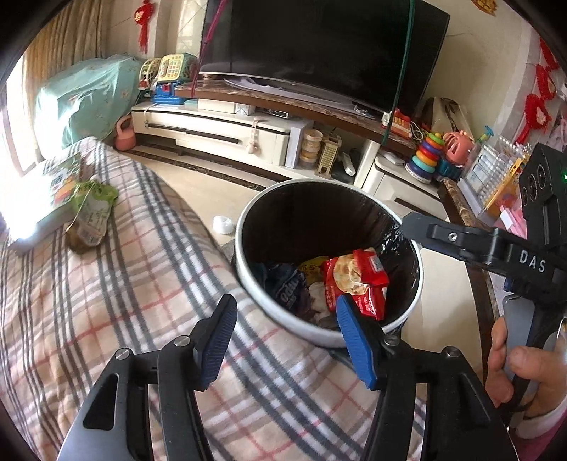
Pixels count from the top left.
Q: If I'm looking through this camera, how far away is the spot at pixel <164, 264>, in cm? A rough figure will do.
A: It's about 19 cm away.
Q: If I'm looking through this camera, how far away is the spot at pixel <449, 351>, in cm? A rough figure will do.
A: It's about 6 cm away.
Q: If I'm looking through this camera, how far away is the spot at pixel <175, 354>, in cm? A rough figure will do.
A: It's about 6 cm away.
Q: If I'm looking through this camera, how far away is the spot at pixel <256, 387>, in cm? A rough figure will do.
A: It's about 14 cm away.
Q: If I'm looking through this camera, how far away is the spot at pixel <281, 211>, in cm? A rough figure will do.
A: It's about 28 cm away.
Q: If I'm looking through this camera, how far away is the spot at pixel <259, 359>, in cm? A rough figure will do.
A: It's about 15 cm away.
